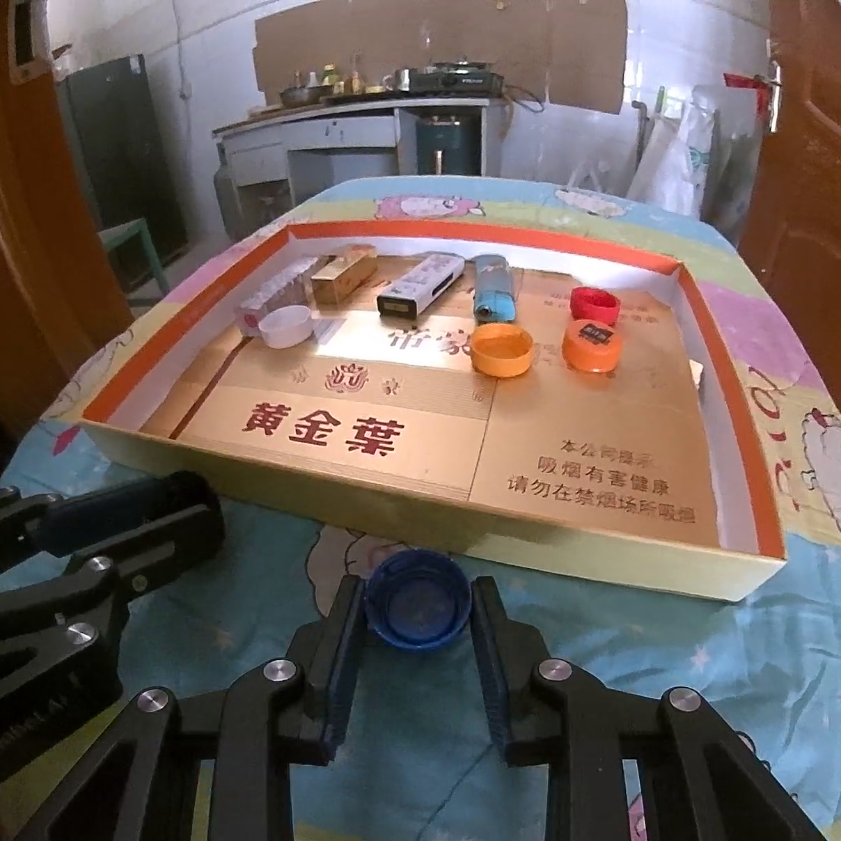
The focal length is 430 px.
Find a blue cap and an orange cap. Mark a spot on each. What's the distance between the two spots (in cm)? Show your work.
Blue cap: at (420, 598), depth ~ 12.5 cm
Orange cap: at (590, 347), depth ~ 18.7 cm
Gap across the image ~ 12.7 cm
Depth gap = 18.7 - 12.5 = 6.2 cm
Distance = sqrt(gap across the image**2 + depth gap**2) = sqrt(12.7**2 + 6.2**2) = 14.1 cm
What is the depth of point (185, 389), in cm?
21.3
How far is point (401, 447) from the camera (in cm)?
17.7
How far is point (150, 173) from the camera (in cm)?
171.6
